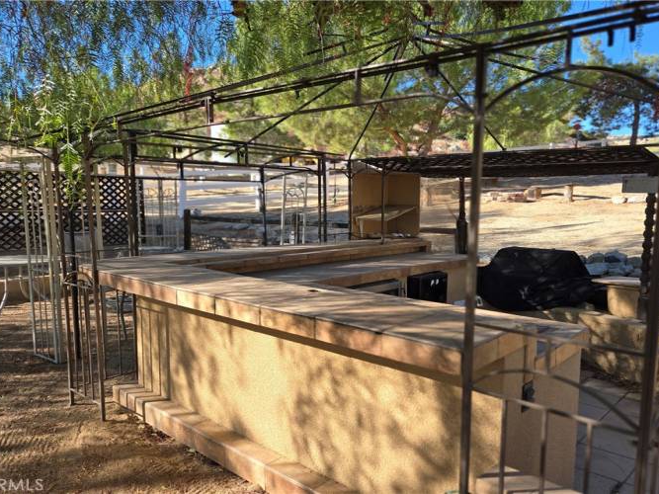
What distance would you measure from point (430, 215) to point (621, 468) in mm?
4959

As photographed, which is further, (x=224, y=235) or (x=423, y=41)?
(x=224, y=235)

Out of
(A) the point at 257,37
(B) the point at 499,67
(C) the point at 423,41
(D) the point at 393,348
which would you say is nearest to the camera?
(D) the point at 393,348

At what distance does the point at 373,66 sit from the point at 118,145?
27.0ft

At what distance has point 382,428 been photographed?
2.48 m

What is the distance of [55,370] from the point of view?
5204 millimetres

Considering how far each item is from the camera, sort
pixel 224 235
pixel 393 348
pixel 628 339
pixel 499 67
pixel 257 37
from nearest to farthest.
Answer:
pixel 393 348 < pixel 257 37 < pixel 628 339 < pixel 499 67 < pixel 224 235

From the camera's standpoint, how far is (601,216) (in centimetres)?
1479

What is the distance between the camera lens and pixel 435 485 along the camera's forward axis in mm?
2299

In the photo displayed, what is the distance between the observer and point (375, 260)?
5834 millimetres

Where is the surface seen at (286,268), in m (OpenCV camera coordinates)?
(-0.45, 0.22, 5.13)

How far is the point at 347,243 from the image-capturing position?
6371 mm

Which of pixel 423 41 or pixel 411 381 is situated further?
pixel 423 41

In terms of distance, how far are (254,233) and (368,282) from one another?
10.8 metres

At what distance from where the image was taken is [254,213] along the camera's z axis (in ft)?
65.0

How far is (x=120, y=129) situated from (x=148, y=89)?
56 cm

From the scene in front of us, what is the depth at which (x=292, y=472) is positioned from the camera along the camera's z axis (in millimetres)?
2814

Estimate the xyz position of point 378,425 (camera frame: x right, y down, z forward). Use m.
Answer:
(0.25, 0.90, 2.49)

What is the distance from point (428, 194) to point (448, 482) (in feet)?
18.9

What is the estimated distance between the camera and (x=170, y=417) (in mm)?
3568

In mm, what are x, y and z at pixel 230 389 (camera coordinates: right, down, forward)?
(-646, 937, 3266)

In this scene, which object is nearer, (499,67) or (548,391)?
(548,391)

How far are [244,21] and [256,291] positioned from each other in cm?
232
